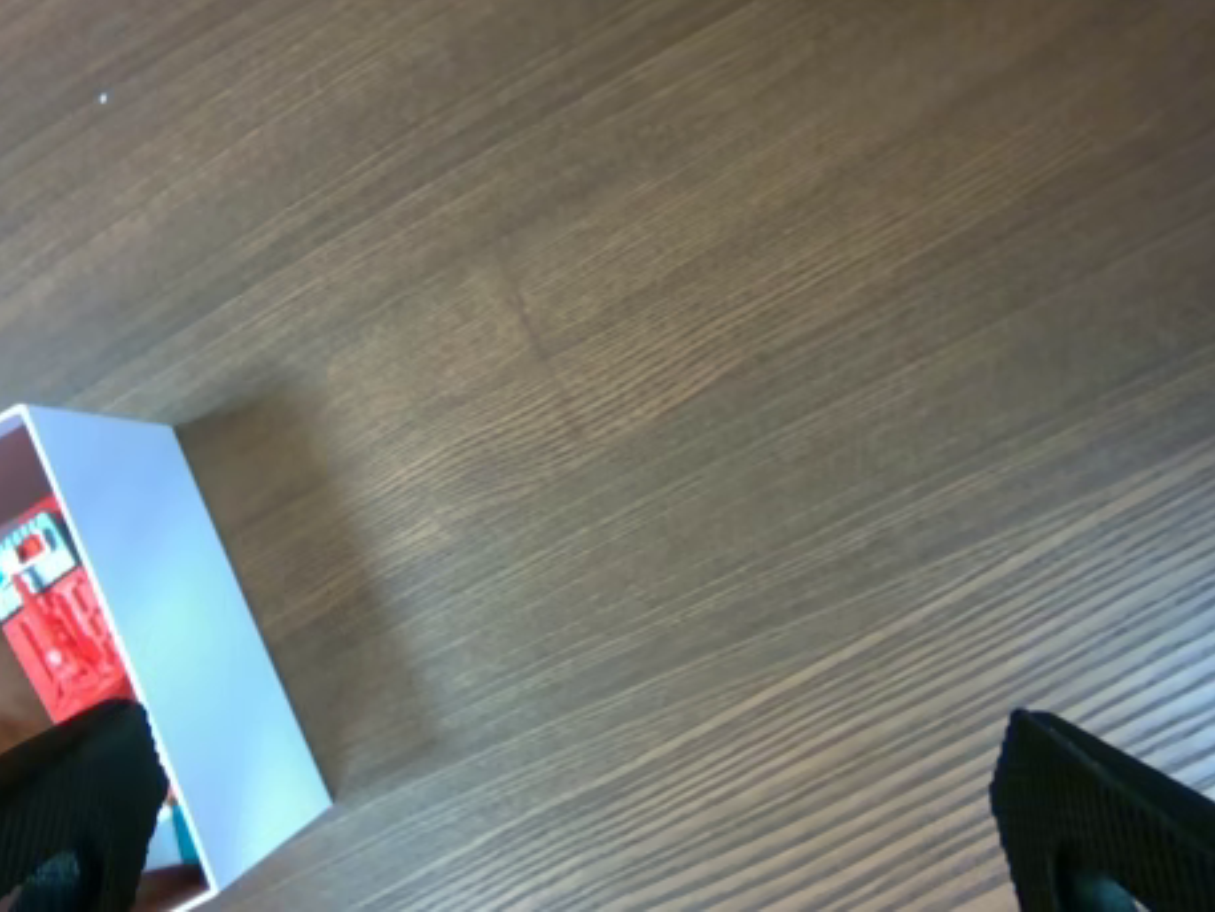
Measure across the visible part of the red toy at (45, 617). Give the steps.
True span ≈ 3.9 cm
Endpoints: (7, 634), (95, 596)
Span in the image = √((95 − 7)² + (634 − 596)²) = 96 px
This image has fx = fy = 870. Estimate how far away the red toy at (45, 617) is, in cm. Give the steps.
Depth = focal length × true span / span in the image = 870 × 3.9 / 96 = 35.3 cm
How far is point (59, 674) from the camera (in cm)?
33.0
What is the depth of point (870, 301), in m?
0.360
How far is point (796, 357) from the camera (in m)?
0.363
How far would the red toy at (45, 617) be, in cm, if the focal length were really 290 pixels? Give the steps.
Depth = focal length × true span / span in the image = 290 × 3.9 / 96 = 11.8 cm
